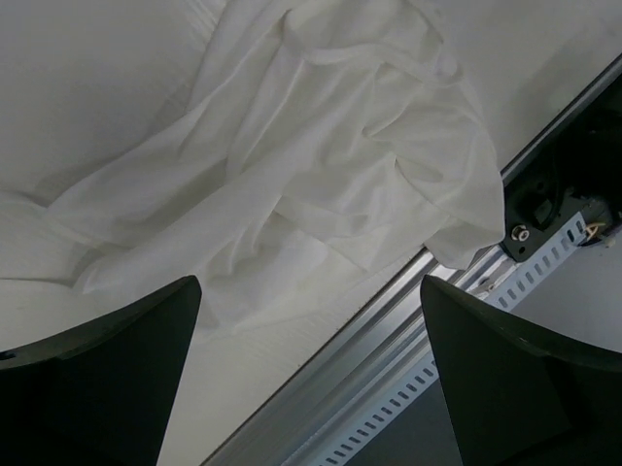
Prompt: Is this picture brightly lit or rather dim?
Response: It is rather dim, with muted greys and deep dark areas.

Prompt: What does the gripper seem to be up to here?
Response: It seems to be reaching towards a crumpled piece of fabric, perhaps to pick it up or straighten it.

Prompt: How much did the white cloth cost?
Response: Can't tell from a photo.

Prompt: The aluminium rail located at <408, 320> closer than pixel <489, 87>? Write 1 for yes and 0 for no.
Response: 0

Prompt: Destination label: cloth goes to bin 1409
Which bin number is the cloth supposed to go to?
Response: The cloth is supposed to go to bin 1409.

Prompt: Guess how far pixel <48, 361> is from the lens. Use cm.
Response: 6.9 centimeters.

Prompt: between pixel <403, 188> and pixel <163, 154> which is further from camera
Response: That would be pixel <403, 188>.

